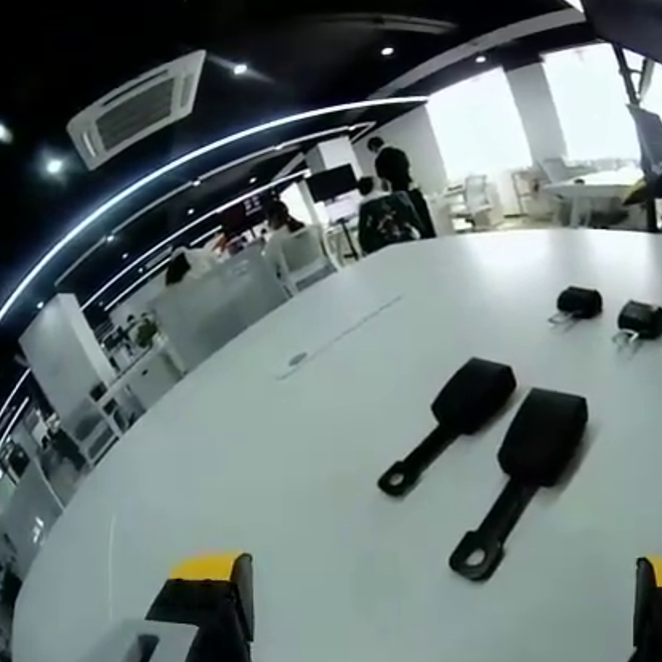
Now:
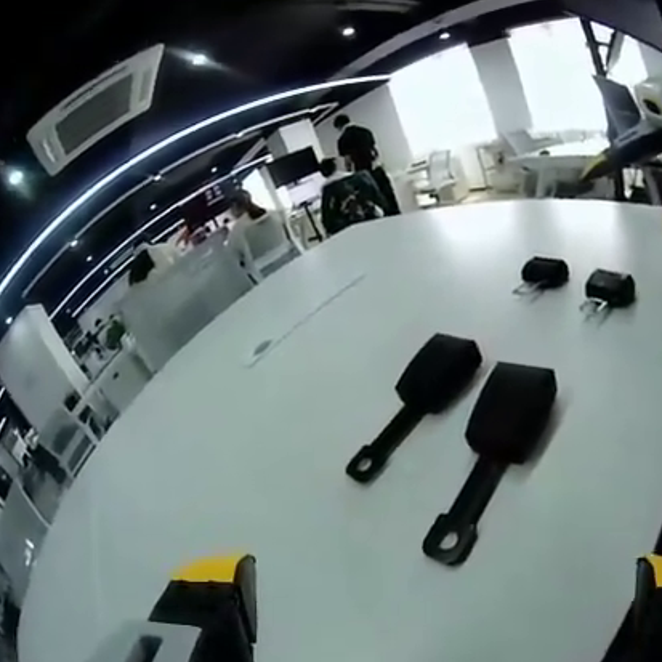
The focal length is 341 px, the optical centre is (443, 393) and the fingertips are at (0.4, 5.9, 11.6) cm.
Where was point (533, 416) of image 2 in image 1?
[564, 441]
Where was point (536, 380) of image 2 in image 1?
[568, 407]
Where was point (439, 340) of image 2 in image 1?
[475, 364]
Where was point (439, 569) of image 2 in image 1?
[464, 584]
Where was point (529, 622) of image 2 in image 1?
[548, 638]
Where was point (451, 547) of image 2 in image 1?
[477, 563]
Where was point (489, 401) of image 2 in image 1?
[522, 425]
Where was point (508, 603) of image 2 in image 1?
[529, 619]
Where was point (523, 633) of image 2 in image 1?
[540, 649]
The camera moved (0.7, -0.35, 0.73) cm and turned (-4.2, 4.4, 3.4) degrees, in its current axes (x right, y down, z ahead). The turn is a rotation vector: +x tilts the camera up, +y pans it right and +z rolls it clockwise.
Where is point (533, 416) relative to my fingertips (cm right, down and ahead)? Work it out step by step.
Same point in image 1: (564, 441)
Lens distortion: small
With the camera's turn undone = (564, 441) rotated by (4.2, -4.4, -3.4) degrees = (536, 409)
Shift in y = 409 - 416 = -7 px, too small to triangulate
Depth by eye ≈ 22.7 cm
Right of the camera ≈ 6.2 cm
Down from the camera ≈ 1.5 cm
Offset = (right, down, depth) - fingertips = (6.2, 1.5, 22.7) - (0.4, 5.9, 11.6) = (5.8, -4.4, 11.1) cm
Would the fingertips close on that exact spot? no
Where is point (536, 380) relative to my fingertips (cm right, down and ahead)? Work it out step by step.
Same point in image 1: (568, 407)
Lens distortion: small
With the camera's turn undone = (568, 407) rotated by (4.2, -4.4, -3.4) degrees = (539, 375)
Shift in y = 375 - 380 = -5 px, too small to triangulate
Depth by eye ≈ 23.8 cm
Right of the camera ≈ 6.7 cm
Down from the camera ≈ -1.0 cm
Offset = (right, down, depth) - fingertips = (6.7, -1.0, 23.8) - (0.4, 5.9, 11.6) = (6.3, -6.9, 12.2) cm
Would the fingertips close on that exact spot? no
